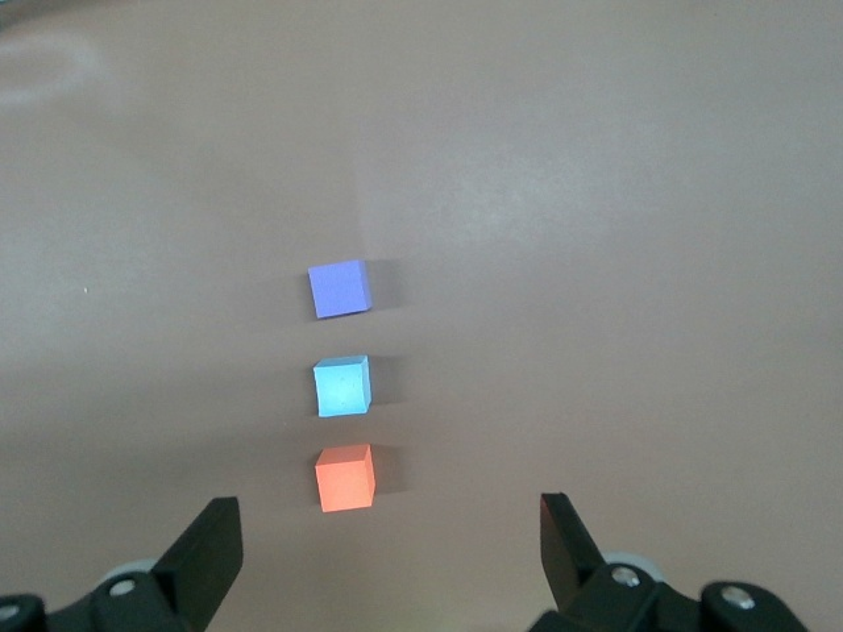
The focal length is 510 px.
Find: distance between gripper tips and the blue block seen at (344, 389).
Something like 44.9 cm.
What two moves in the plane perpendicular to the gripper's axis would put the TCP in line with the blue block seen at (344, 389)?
Go 8.0 cm to the left and 7.5 cm down.
